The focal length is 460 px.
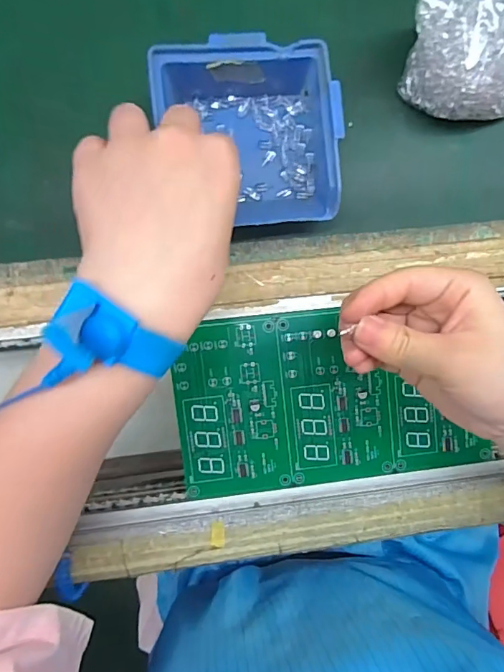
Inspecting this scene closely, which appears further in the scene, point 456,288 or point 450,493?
point 450,493

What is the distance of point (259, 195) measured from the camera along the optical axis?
0.320m

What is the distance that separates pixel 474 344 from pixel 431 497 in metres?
0.155

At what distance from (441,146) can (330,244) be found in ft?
0.355

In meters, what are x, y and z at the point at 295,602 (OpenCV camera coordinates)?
(0.030, 0.181, 0.296)

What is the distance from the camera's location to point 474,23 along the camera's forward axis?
0.891ft

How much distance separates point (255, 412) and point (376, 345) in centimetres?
12.6

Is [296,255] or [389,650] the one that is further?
[296,255]

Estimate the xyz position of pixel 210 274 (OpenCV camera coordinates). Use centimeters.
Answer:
(-1.8, -2.7, 21.9)

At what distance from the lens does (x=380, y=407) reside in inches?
13.00

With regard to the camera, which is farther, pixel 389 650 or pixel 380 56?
pixel 380 56

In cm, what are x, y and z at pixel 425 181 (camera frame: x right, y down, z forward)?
(12.3, -10.7, 32.9)

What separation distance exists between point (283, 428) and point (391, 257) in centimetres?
14.2

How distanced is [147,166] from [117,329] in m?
0.075

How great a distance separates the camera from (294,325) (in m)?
0.329

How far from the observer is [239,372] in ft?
1.084

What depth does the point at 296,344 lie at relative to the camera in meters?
0.329

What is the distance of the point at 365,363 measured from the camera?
244 mm

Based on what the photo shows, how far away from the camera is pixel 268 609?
29.0cm

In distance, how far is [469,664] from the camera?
0.206m

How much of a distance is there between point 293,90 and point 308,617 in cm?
33.8
